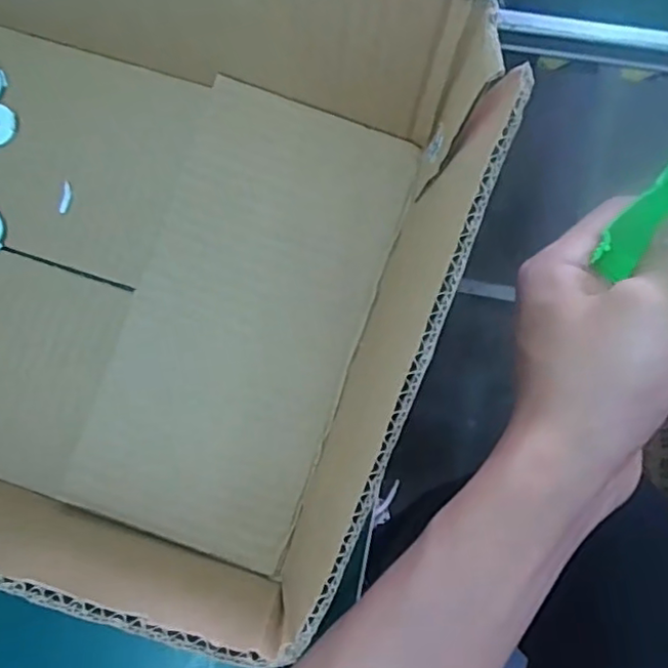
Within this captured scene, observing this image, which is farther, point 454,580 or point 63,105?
point 63,105

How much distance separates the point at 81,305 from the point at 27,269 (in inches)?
1.36

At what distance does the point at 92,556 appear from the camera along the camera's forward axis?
218 mm

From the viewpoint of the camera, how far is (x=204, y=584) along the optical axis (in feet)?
0.73

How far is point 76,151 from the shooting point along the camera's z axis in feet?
0.95

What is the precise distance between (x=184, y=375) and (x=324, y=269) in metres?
0.07

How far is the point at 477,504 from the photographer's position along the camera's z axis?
0.23 metres

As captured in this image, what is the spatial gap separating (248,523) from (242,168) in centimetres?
15.1

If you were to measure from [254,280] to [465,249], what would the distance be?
10.3cm

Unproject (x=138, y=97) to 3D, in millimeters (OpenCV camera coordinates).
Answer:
(-90, -108, 291)

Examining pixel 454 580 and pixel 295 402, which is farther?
pixel 295 402

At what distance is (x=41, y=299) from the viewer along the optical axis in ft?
0.92

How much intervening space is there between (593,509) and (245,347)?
14.8cm

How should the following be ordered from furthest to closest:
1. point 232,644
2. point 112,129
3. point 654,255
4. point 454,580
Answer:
point 112,129 → point 654,255 → point 454,580 → point 232,644

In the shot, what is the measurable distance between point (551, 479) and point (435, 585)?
0.06 m

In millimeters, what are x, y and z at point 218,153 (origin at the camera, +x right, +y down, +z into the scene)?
(-50, -78, 277)

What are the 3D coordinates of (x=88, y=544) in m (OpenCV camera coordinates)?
(-0.092, 0.079, 0.227)

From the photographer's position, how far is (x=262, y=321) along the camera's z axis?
0.27 metres

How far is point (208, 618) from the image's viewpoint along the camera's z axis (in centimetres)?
19.0

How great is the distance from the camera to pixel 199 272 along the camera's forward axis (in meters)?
0.27

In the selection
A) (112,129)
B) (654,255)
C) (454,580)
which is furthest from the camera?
(112,129)

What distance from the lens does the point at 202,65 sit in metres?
0.28
